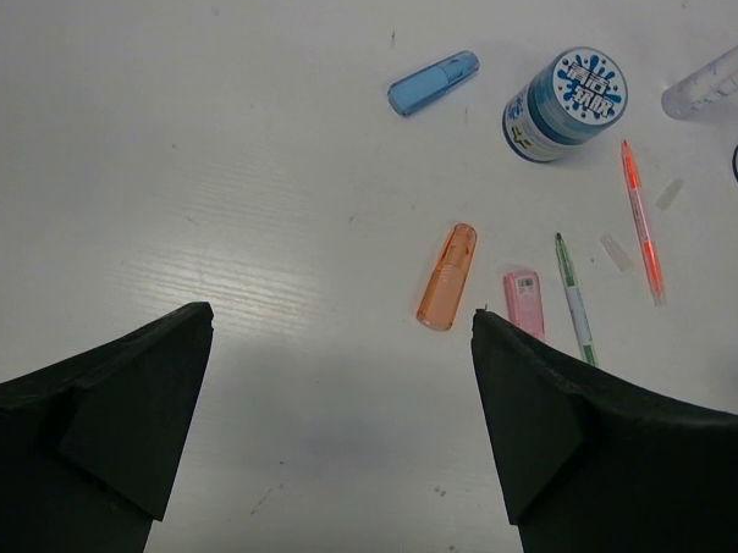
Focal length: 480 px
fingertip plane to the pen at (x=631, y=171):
0.246 m
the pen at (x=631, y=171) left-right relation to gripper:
right
